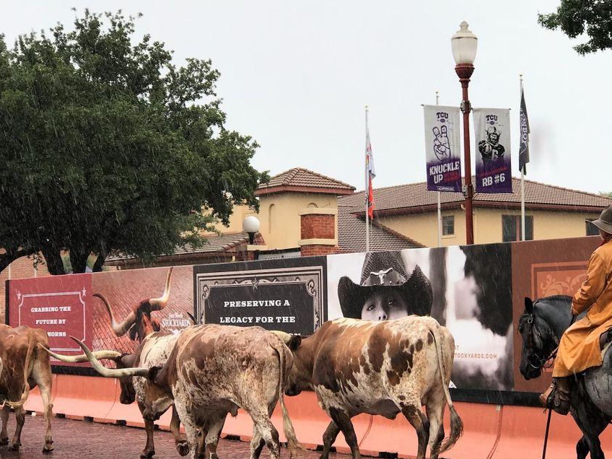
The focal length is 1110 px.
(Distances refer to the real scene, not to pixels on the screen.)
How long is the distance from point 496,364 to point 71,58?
108ft

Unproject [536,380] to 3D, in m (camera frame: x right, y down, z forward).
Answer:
(2.63, 1.72, 12.62)

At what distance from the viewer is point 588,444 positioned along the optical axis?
10.0m

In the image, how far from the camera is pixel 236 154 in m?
42.1

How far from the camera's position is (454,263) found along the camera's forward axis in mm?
13973

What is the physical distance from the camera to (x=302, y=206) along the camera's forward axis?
5846cm

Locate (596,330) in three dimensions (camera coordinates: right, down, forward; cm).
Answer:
(255, 89, 972)

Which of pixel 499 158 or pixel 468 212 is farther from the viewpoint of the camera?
pixel 499 158

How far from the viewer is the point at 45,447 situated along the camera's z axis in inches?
607

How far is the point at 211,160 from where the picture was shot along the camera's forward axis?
1633 inches

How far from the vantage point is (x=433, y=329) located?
1155 cm

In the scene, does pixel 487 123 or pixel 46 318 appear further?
pixel 487 123

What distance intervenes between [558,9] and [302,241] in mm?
14438

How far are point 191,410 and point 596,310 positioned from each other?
494 centimetres

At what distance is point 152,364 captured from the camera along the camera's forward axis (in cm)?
1470

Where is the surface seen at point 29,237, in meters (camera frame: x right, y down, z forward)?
(-9.96, 0.30, 40.32)

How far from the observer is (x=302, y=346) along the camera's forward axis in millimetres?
13064

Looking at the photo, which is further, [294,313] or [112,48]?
[112,48]

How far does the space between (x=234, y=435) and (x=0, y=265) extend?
29611mm

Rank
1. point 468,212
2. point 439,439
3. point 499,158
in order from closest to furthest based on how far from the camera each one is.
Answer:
1. point 439,439
2. point 468,212
3. point 499,158

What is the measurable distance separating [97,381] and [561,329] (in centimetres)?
1259

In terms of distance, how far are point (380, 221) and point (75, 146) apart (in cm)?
3064

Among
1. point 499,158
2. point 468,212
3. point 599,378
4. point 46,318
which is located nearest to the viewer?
point 599,378
